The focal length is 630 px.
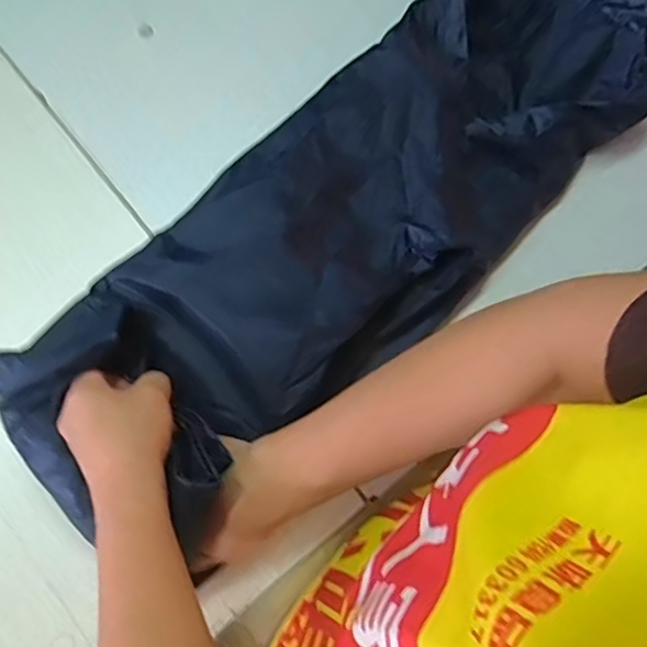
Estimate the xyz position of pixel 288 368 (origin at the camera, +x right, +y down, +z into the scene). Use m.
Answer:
(-0.026, 0.032, 0.450)

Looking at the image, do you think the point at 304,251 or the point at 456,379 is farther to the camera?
the point at 304,251

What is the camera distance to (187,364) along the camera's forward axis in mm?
460

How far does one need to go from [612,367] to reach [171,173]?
0.392 metres

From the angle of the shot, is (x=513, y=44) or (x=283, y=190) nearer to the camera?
(x=283, y=190)

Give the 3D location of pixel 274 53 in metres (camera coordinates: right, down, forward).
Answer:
(-0.048, -0.255, 0.600)

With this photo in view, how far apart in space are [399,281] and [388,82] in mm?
168

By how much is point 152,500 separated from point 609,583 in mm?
247

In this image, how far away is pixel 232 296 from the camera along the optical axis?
0.458m

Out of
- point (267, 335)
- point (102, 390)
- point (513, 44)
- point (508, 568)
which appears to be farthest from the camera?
point (513, 44)

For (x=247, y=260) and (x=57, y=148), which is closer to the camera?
(x=247, y=260)

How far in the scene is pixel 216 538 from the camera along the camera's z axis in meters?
0.416

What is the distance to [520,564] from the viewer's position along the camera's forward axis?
21.5 centimetres

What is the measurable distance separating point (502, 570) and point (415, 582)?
2.17 inches

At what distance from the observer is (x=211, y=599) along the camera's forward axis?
45.5cm

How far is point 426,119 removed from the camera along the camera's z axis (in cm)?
52.8

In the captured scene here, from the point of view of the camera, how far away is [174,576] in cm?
33.7

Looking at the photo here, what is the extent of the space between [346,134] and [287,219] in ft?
0.306

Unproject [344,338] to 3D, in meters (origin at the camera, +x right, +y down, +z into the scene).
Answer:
(0.013, 0.011, 0.453)

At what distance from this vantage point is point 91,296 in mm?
468

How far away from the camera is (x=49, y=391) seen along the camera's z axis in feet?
1.374

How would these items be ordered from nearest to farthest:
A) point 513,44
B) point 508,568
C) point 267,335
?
1. point 508,568
2. point 267,335
3. point 513,44

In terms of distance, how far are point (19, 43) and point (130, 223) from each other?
209 millimetres
